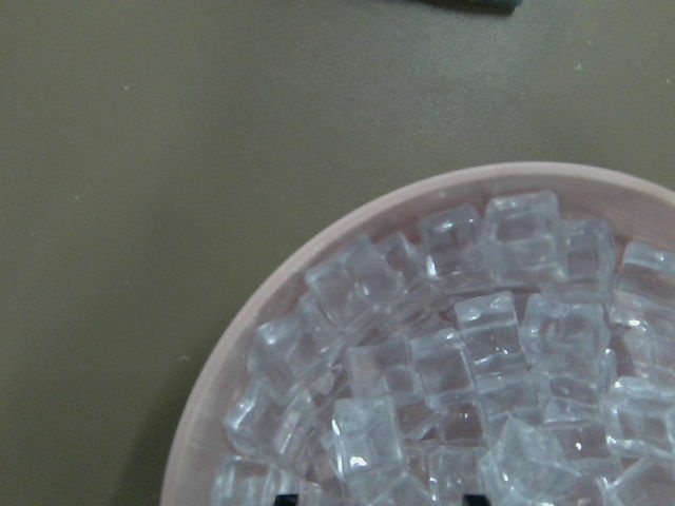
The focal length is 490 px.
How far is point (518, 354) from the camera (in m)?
0.177
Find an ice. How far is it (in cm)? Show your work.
Pixel: (523, 241)
Opposite edges: (481, 245), (564, 234)
Apparent size = √((564 − 481)² + (245 − 234)²) = 84 px
Physical size ≈ 2.5 cm
Distance = focal length × physical size / apparent size = 490 × 2.5 / 84 = 14.6 cm
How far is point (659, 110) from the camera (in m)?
0.238
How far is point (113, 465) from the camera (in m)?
0.218
